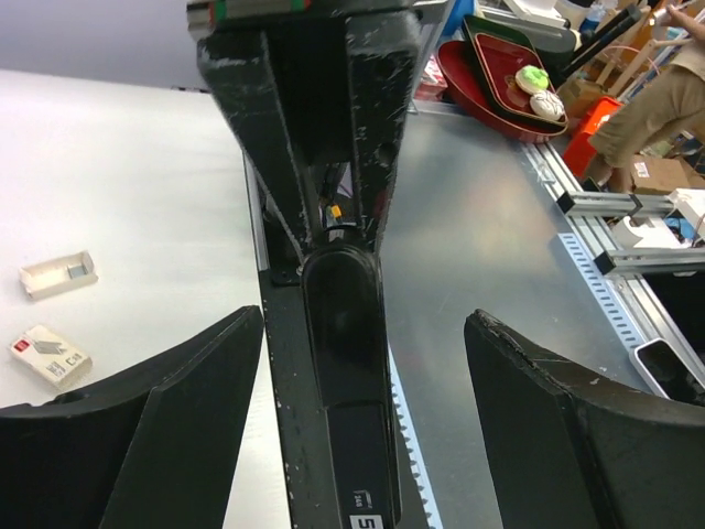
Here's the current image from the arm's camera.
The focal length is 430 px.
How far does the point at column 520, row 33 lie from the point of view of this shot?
100.2 cm
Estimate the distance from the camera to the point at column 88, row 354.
37.4 cm
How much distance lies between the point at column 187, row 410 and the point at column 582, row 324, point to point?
59.5 cm
